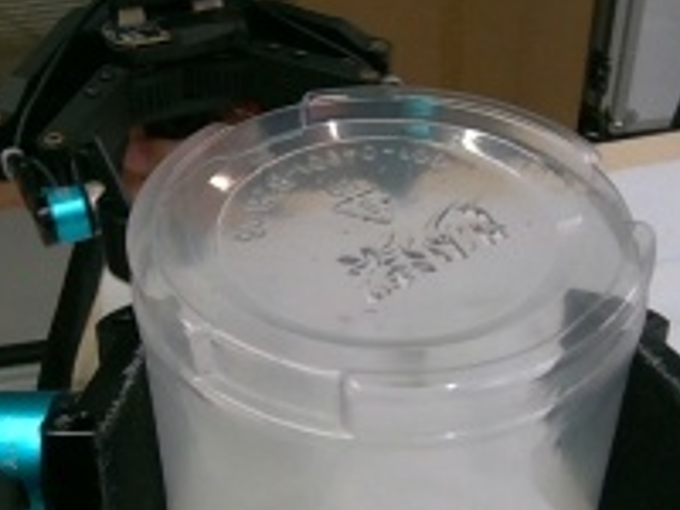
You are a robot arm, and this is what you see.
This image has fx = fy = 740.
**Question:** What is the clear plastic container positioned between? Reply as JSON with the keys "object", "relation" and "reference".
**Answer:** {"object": "clear plastic container", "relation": "between", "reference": "black gripper jaws"}

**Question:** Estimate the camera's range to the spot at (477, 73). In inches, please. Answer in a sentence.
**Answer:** It's 79 in away.

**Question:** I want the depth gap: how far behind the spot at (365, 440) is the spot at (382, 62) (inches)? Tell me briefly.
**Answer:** Roughly 8 in farther from the camera.

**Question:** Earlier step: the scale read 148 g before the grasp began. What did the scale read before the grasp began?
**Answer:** 148 g

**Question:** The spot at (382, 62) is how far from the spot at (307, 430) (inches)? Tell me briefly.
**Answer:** About 8 in apart.

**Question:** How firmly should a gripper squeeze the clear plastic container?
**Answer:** Gently, so it doesn't buckle

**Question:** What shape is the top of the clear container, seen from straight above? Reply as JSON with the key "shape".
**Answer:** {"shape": "circle"}

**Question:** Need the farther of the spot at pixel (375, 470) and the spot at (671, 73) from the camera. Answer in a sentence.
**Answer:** It's the spot at (671, 73).

